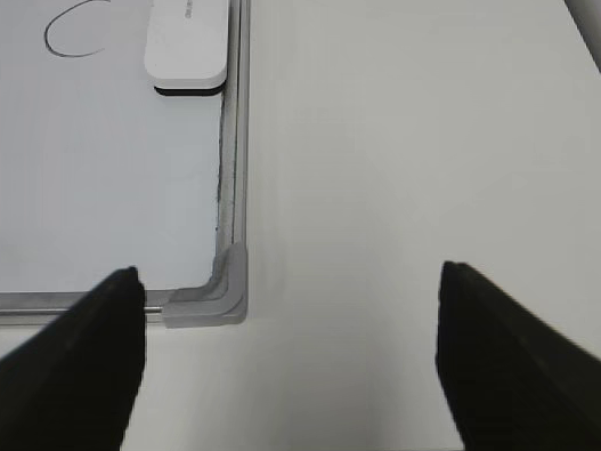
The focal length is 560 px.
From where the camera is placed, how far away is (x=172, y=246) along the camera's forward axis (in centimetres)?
35.8

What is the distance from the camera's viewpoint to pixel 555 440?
3.05 inches

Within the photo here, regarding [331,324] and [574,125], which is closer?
[331,324]

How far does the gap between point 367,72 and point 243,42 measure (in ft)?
0.345

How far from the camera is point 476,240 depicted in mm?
377

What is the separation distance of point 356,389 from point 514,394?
0.243 metres

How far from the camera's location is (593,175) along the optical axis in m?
0.409

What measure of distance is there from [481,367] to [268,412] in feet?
0.766

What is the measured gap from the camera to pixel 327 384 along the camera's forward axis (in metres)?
0.325

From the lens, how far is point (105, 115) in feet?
1.350

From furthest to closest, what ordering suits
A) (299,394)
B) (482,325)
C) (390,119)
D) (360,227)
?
(390,119) > (360,227) > (299,394) > (482,325)

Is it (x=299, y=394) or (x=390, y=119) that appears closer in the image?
(x=299, y=394)

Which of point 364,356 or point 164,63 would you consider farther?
point 164,63

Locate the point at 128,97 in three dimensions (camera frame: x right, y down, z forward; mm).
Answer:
(-131, -97, 421)

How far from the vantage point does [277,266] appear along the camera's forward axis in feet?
1.185

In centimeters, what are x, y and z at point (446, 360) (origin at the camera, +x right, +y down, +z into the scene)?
(3.0, 2.8, 11.8)

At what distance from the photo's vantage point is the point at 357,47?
469 mm

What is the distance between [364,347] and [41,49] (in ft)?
1.126

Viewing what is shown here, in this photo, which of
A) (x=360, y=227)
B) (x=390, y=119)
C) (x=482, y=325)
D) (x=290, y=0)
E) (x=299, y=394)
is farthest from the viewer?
(x=290, y=0)

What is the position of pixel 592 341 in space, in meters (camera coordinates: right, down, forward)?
(0.174, 0.069, 0.343)

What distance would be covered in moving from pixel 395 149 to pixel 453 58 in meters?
0.115

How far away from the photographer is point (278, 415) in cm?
31.5

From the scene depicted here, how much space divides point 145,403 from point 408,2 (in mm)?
399
